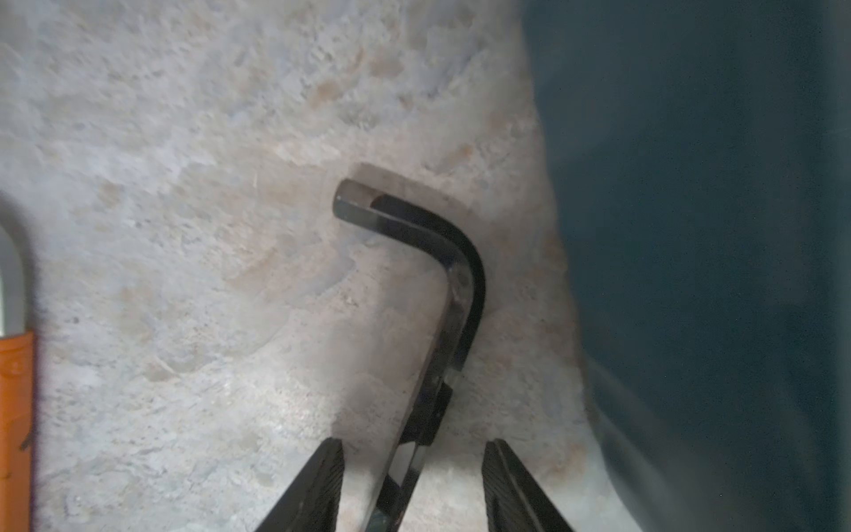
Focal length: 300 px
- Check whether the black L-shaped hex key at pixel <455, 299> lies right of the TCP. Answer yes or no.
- Yes.
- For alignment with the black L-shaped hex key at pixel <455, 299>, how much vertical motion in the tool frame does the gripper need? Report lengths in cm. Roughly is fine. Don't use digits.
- Up four centimetres.
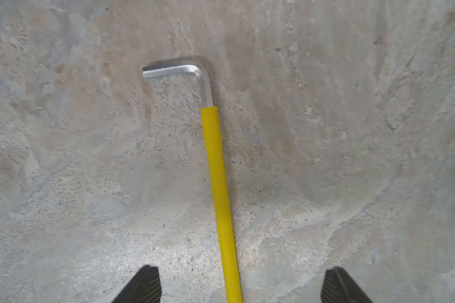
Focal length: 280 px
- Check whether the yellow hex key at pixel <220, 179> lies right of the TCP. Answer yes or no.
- No.
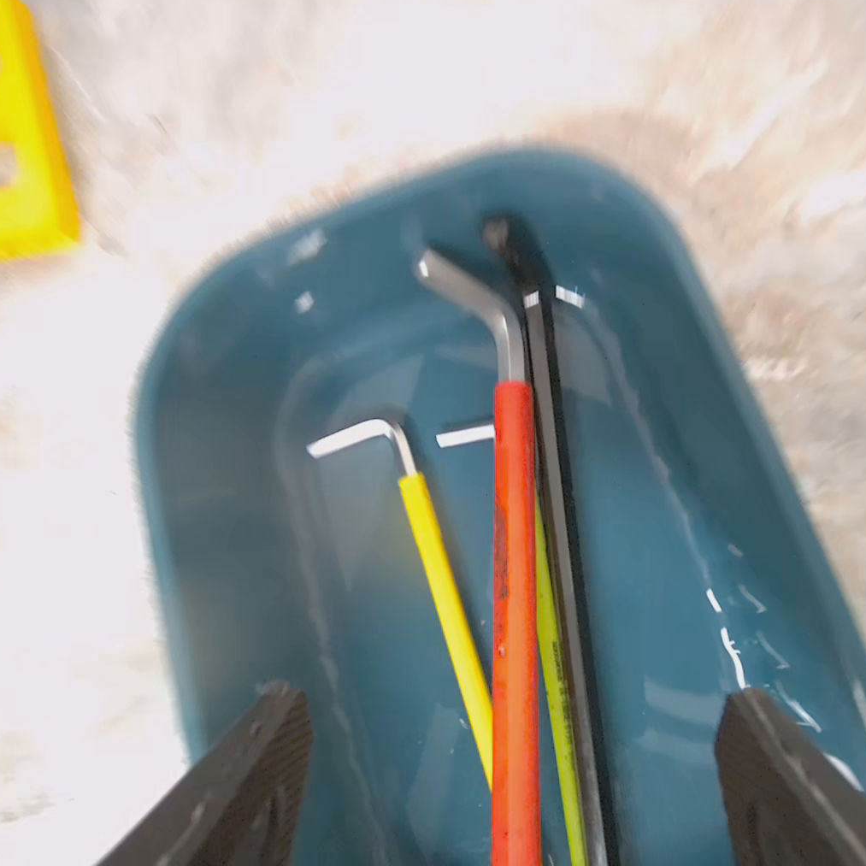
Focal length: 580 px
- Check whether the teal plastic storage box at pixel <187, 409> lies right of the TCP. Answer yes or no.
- No.
